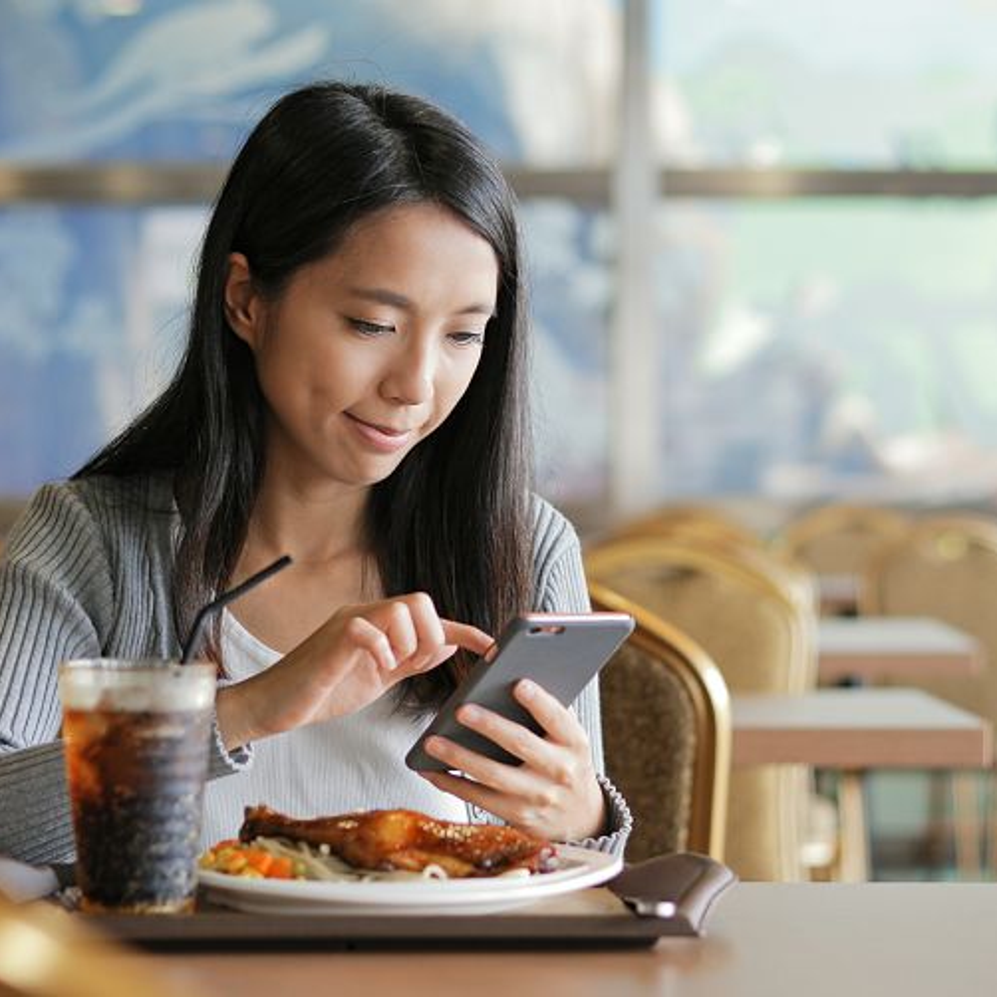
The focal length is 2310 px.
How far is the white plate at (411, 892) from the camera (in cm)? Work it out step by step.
Edges: (205, 900), (618, 873)
Real span ≈ 21.4 cm
Span in the image = √((618 − 205)² + (900 − 873)²) = 414 px
Depth = focal length × real span / span in the image = 2310 × 21.4 / 414 = 119.4 cm
